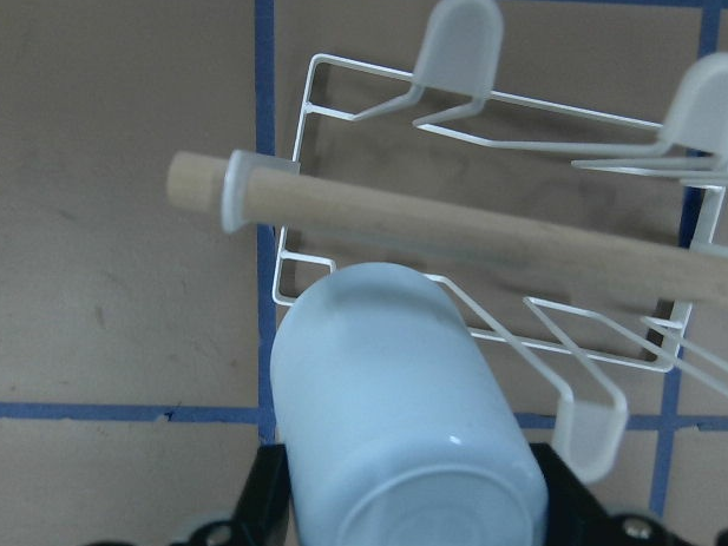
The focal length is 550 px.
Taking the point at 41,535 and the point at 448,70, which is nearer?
the point at 448,70

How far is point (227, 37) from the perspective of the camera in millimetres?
289

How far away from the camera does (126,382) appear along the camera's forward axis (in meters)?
0.317

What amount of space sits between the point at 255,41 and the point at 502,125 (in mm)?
139

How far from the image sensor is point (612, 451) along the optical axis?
0.163 metres

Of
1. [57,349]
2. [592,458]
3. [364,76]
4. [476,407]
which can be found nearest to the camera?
[476,407]

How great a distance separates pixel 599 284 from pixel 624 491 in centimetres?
25.7

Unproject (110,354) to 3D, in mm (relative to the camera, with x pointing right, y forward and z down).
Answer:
(-145, 315, 47)

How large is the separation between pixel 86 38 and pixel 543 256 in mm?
272

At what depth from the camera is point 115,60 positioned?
28.9cm

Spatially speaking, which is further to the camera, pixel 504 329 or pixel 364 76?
pixel 504 329

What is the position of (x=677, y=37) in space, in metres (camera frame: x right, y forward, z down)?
(0.169, 0.294, -0.127)

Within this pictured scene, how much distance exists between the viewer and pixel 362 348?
142 mm

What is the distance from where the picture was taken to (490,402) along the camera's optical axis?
132 mm

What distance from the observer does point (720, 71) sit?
140mm

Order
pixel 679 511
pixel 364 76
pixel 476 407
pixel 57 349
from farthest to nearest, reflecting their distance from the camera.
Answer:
pixel 679 511, pixel 57 349, pixel 364 76, pixel 476 407

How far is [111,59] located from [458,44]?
0.736ft

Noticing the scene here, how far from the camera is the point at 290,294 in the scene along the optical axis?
310mm

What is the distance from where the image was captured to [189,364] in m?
0.317

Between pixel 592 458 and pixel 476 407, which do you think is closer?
pixel 476 407

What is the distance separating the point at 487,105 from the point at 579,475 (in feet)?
0.663

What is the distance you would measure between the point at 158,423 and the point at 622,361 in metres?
0.273

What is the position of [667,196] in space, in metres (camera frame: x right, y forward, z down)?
(0.170, 0.307, -0.043)
